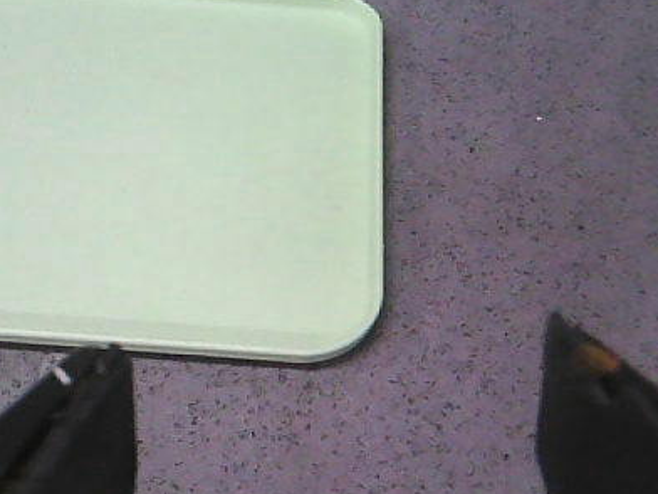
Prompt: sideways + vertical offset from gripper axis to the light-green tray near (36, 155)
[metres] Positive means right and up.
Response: -0.143, -0.064

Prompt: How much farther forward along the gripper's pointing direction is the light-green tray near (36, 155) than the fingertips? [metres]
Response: 0.287

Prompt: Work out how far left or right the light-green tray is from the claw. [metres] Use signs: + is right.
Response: -0.143

